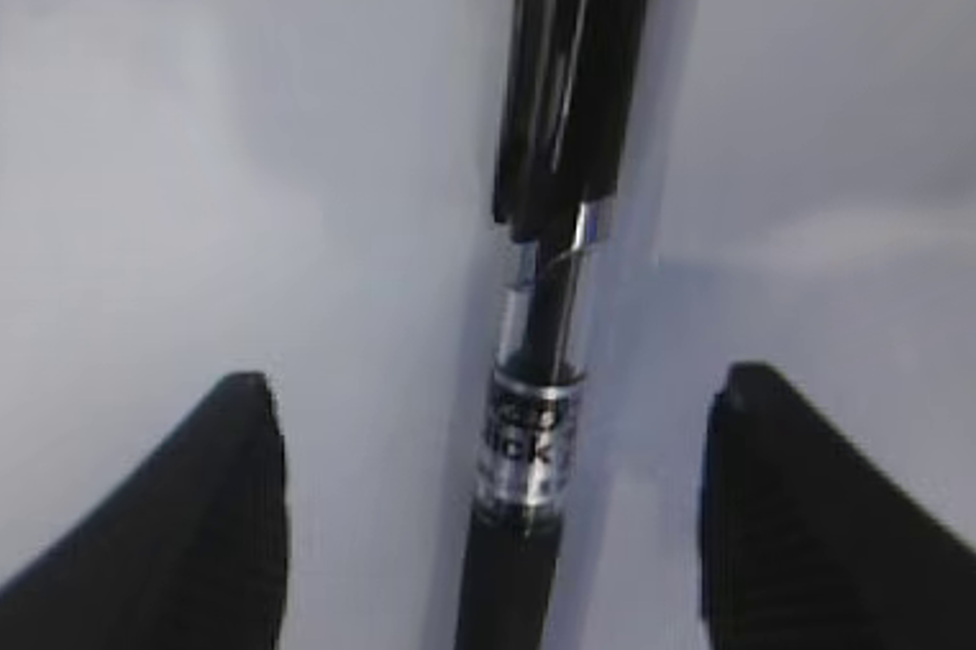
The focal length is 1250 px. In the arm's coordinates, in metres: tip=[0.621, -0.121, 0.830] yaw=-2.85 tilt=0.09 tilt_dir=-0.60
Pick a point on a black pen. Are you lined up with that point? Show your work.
Black pen: pixel (559, 239)
Spot straight below the gripper: (496, 272)
Offset right in the image ~ 0.007 m
Offset up in the image ~ 0.005 m
Image right, in the arm's axes = (cos(yaw), sin(yaw)) = (cos(-2.85), sin(-2.85)) = (-0.958, -0.287)
Image up, in the arm's axes = (-sin(yaw), cos(yaw)) = (0.287, -0.958)
Move = offset right * image right + offset up * image up = 0.007 * (-0.958, -0.287) + 0.005 * (0.287, -0.958) = (-0.005, -0.007) m
Target = tip + move = (0.621, -0.121) + (-0.005, -0.007) = (0.616, -0.128) m
Length of the move = sqrt((-0.005)**2 + (-0.007)**2) = 0.009 m
Lined up (within 0.02 m)? 0.009 < 0.02, so yes
